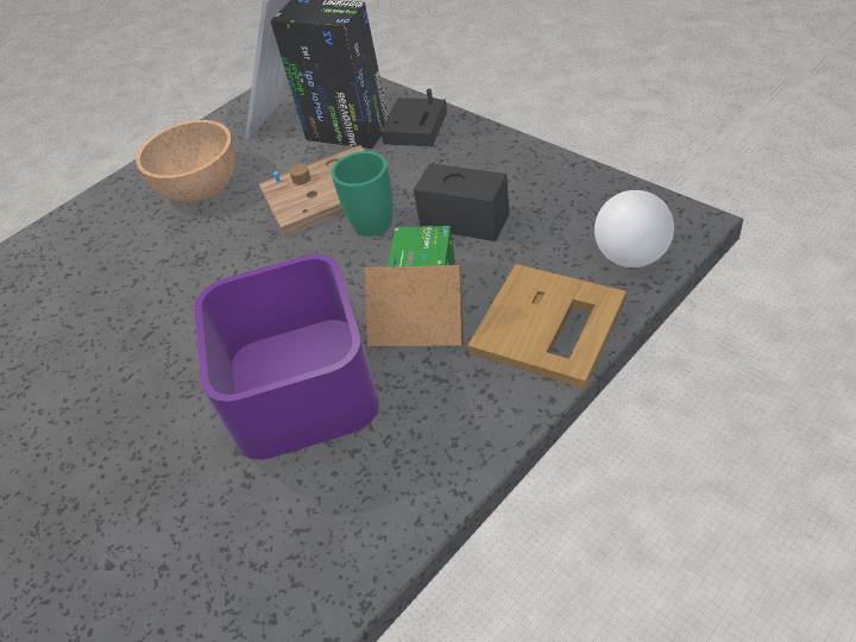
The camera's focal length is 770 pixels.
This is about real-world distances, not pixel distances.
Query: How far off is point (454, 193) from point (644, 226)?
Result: Roughly 0.187 m
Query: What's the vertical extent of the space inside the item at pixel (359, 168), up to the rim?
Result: Roughly 0.067 m
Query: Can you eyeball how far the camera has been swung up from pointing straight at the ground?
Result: Roughly 43°
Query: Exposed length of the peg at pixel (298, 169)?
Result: Roughly 0.013 m
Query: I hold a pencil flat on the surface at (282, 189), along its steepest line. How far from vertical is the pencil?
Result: Roughly 90°
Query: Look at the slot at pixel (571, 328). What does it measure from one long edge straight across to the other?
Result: Roughly 0.021 m
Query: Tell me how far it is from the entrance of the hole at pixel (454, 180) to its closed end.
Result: Roughly 0.004 m
